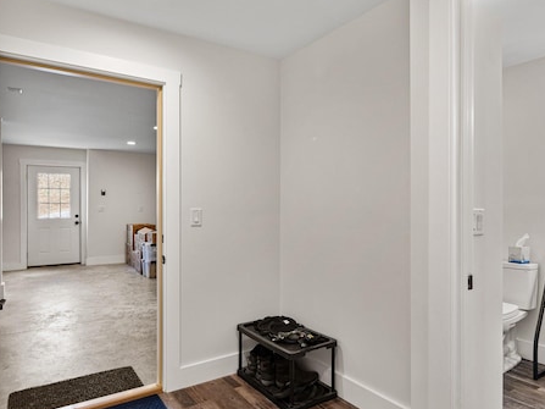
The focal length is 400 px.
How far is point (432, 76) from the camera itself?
1565 millimetres

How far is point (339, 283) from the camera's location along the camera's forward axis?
8.58 ft

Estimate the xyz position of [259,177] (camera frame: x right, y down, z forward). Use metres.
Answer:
(-0.09, -0.21, 3.12)

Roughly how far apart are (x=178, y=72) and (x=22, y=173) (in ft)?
22.8

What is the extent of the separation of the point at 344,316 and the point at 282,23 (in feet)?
6.31

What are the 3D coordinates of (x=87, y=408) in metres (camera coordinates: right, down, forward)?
(-1.11, 1.24, 2.54)

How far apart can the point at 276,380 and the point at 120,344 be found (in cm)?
185

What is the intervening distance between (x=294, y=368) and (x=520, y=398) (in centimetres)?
150

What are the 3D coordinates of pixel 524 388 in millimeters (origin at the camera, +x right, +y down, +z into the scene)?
(1736, 1268, 2569)

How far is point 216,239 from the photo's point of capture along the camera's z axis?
294cm

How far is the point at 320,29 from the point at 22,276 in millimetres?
7169

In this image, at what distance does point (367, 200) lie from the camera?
2394 millimetres

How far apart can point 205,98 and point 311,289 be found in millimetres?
1555

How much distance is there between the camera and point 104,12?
8.28ft

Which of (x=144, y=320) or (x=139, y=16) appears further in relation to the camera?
(x=144, y=320)

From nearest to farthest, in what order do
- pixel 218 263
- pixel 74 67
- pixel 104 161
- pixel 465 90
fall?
pixel 465 90 → pixel 74 67 → pixel 218 263 → pixel 104 161

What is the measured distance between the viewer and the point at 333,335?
2659 mm

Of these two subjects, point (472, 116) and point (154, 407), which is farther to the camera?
point (154, 407)

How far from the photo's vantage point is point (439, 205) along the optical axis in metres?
1.54

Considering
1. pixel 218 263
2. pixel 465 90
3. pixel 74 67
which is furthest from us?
pixel 218 263

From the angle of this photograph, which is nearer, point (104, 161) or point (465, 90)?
point (465, 90)

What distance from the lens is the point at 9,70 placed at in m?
3.74

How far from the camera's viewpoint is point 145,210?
9.42m
